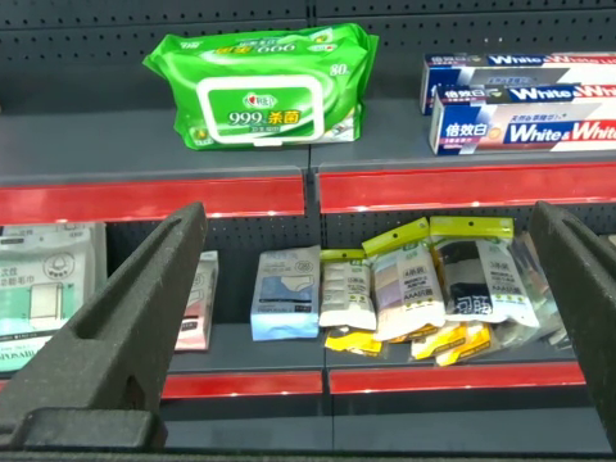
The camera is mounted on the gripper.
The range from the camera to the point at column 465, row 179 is 41.4 cm.
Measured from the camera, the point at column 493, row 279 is 70.3 cm away.
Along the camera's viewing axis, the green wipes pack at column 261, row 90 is 39.4 cm out.
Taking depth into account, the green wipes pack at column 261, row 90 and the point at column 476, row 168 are 22.2 cm apart.
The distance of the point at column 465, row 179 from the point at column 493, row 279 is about 35.6 cm.
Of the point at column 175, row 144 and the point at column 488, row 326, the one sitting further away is the point at column 488, row 326.
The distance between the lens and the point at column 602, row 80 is 44.4 cm.
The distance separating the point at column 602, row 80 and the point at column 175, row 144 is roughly 47.4 cm.
